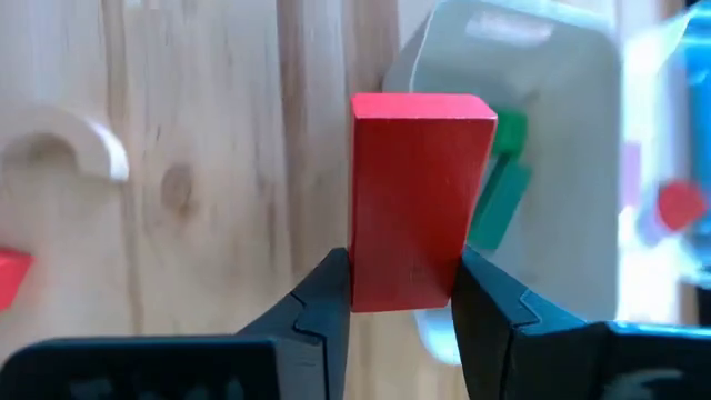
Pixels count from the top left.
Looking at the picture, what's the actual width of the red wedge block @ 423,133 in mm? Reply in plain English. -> My estimate is 29 millimetres.
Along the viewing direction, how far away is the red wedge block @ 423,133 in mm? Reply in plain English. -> It's roughly 76 millimetres from the lens.
